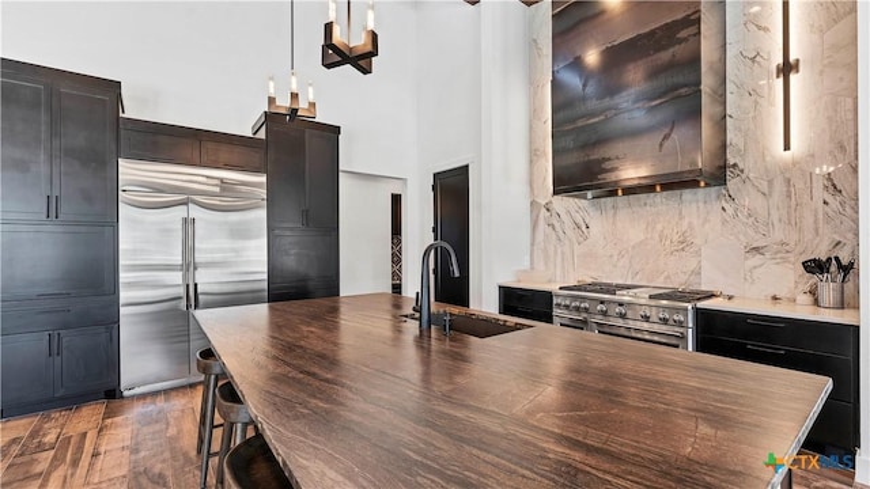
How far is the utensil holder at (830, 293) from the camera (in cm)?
252.3
